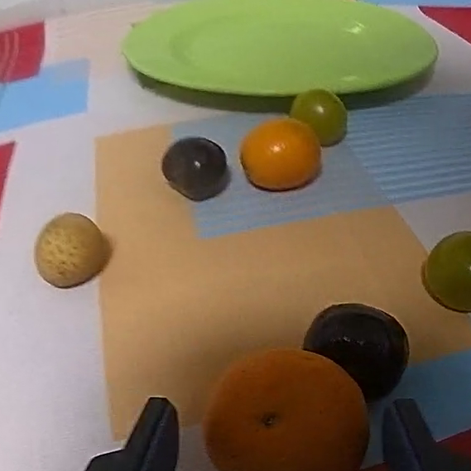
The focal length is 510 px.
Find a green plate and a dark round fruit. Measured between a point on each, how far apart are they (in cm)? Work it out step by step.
Green plate: at (255, 41), depth ≈ 34.2 cm
Dark round fruit: at (366, 340), depth ≈ 13.6 cm
Offset across the image ≈ 19.5 cm
Depth offset = 34.2 − 13.6 = 20.6 cm
Distance = √(offset across the image² + depth offset²) = √(19.5² + 20.6²) = 28.4 cm
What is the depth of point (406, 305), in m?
0.177
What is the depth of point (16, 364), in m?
0.155
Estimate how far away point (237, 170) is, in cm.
23.2
